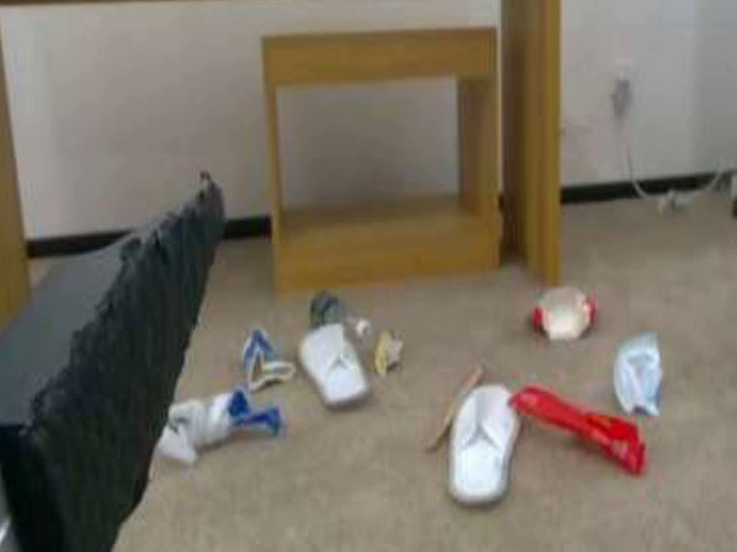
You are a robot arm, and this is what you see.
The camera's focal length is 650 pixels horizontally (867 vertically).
### is the point at (529, 8) behind the point at (596, 331) depth-wise
Yes

### So how far away from us is the point at (586, 73) in this picture? In m, please.
2.10 meters

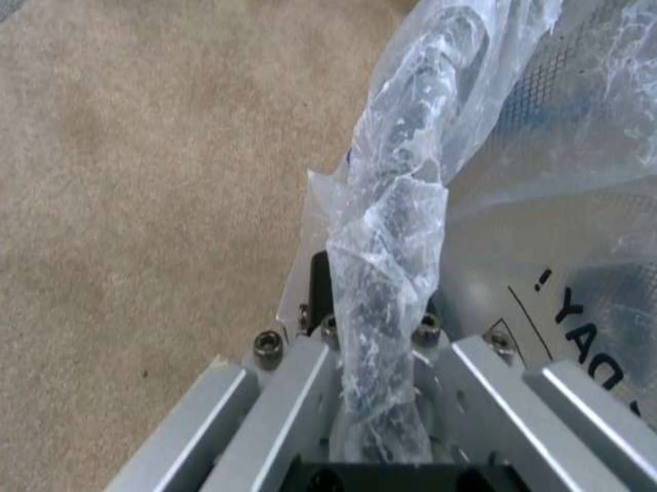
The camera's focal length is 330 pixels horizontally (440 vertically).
### is the point at (73, 439) behind the point at (147, 303) depth-wise
No

### So how far away from us is the point at (239, 273) in this picture? In m, please.
0.39 meters

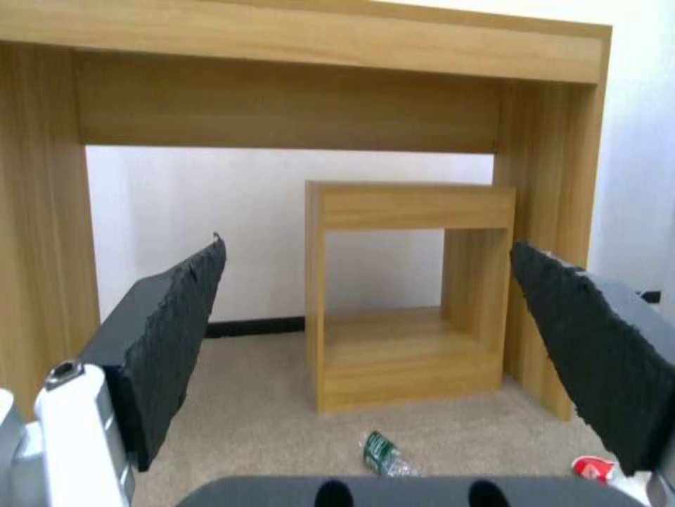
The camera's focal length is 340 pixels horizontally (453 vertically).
### is the point at (249, 451) behind the point at (366, 344) depth-wise
No

### So how far away from us is the point at (496, 198) in this picture? In m, please.
0.97 meters

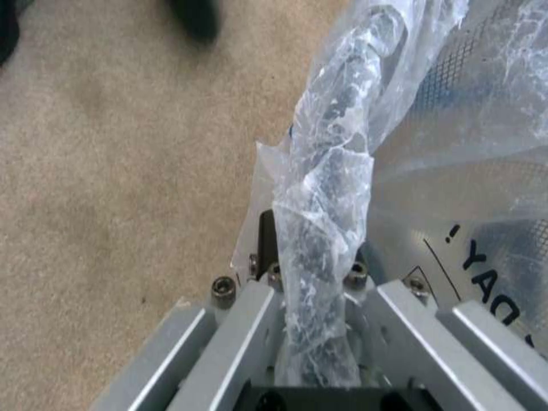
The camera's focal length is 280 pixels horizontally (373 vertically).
### is the point at (103, 354) behind the point at (25, 70) depth-wise
No

### So how far away from us is the point at (134, 72) in this picture? In m, please.
0.45 meters

